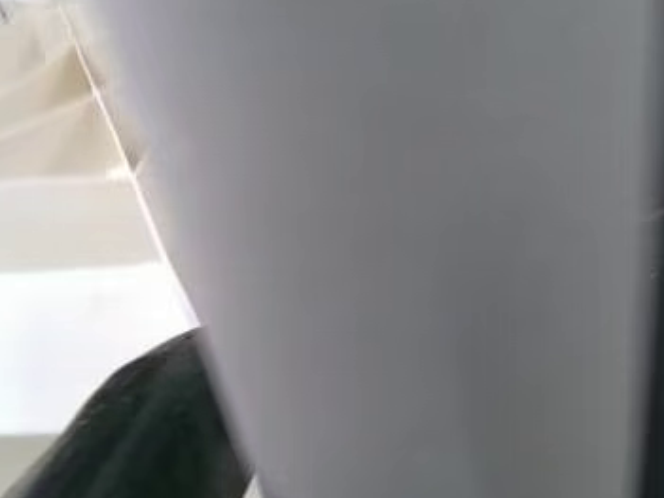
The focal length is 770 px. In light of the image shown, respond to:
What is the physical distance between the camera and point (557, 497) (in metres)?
0.063

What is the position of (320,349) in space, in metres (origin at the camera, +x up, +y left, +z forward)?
(-0.008, 0.001, 0.059)

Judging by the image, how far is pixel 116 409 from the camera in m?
0.075

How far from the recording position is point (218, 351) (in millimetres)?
65

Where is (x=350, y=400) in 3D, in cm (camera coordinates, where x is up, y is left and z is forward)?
(-1.2, -0.2, 6.0)

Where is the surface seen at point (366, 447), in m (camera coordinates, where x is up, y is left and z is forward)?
(-0.016, -0.003, 0.061)

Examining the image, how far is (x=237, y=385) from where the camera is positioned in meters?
0.066

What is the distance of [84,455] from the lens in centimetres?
7.0

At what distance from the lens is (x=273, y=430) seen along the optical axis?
2.58 inches

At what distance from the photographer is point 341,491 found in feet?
0.207

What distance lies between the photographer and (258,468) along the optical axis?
0.229ft

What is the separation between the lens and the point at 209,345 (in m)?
0.068
